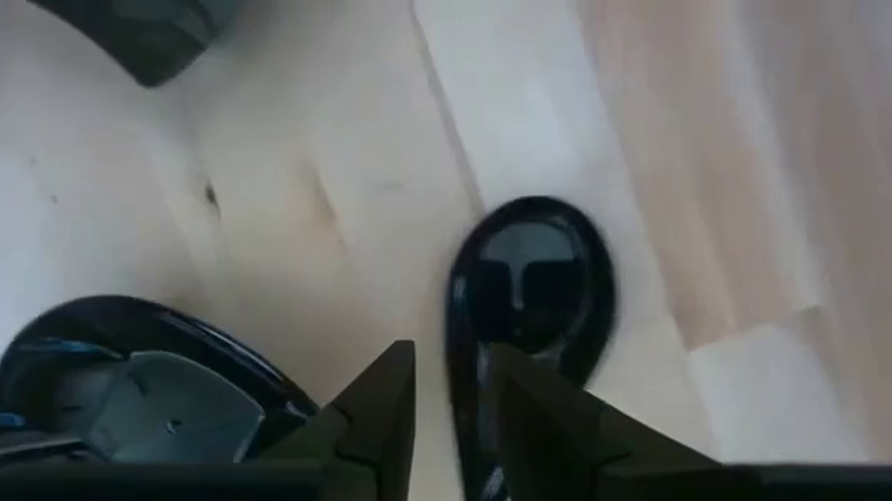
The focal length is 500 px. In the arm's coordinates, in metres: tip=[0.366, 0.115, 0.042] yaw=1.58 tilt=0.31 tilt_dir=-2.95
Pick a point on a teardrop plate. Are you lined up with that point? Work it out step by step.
Teardrop plate: at (529, 297)
Going straight down, the gripper lands at: (446, 328)
Offset right in the image ≈ 0.024 m
Offset up in the image ≈ 0.010 m
Image right, in the arm's axes = (cos(yaw), sin(yaw)) = (cos(1.58), sin(1.58)) = (-0.009, 1.000)
Image up, in the arm's axes = (-sin(yaw), cos(yaw)) = (-1.000, -0.009)
Move = offset right * image right + offset up * image up = 0.024 * (-0.009, 1.000) + 0.010 * (-1.000, -0.009) = (-0.010, 0.024) m
Goal = tip + move = (0.366, 0.115) + (-0.010, 0.024) = (0.356, 0.139) m
Length of the move = sqrt((-0.010)^2 + 0.024^2) = 0.026 m
Lined up (within 0.02 m)? 0.026 >= 0.02, so no
